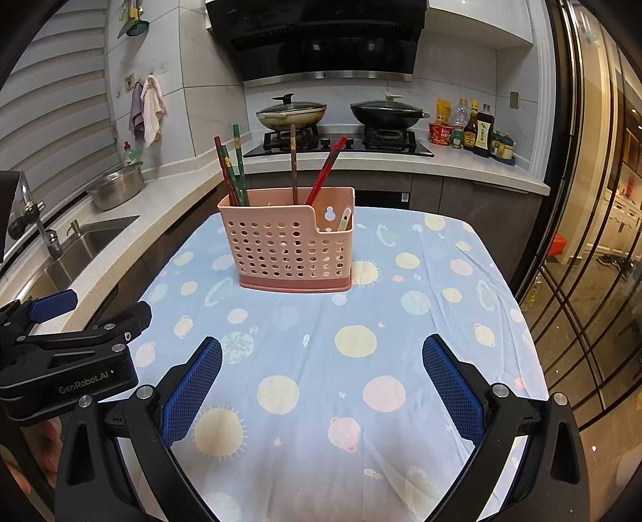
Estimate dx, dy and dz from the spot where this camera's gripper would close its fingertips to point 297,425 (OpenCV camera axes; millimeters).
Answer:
(-29, 129, 99)

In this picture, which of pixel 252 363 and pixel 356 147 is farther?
pixel 356 147

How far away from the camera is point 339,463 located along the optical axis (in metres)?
0.192

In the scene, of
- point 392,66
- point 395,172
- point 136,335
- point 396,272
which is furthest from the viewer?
point 392,66

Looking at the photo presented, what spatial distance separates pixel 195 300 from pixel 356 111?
96.0cm

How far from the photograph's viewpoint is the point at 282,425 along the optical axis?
0.747 ft

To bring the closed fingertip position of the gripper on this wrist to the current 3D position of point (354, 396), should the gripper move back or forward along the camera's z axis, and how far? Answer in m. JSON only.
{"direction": "forward", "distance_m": 0.123}

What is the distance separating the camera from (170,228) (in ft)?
1.872

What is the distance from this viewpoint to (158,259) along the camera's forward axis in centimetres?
54.0

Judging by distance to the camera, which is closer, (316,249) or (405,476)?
(405,476)

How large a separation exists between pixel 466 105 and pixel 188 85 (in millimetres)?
1301

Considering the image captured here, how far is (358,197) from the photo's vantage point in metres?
0.871

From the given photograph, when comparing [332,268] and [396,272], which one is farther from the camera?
[396,272]

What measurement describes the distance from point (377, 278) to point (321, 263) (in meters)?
0.105

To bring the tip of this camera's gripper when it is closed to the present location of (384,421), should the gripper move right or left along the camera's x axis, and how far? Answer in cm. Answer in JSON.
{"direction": "right", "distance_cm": 6.5}

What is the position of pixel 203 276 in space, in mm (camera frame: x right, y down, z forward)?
(-219, 12, 420)

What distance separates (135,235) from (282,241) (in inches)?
15.95

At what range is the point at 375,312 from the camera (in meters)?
0.346

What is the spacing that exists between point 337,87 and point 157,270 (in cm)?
120.4

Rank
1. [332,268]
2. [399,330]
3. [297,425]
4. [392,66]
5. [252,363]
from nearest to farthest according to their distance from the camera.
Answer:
[297,425], [252,363], [399,330], [332,268], [392,66]

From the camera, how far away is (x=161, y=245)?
546 mm

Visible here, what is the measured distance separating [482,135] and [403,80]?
0.497 metres

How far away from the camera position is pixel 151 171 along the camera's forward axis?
84.7 centimetres

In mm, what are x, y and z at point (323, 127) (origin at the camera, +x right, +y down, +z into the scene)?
(2, -781, 1204)

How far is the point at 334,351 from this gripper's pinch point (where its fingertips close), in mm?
185

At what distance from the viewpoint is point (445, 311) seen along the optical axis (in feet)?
1.106

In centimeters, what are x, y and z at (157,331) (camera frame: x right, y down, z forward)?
(-26.1, 9.7, 32.2)
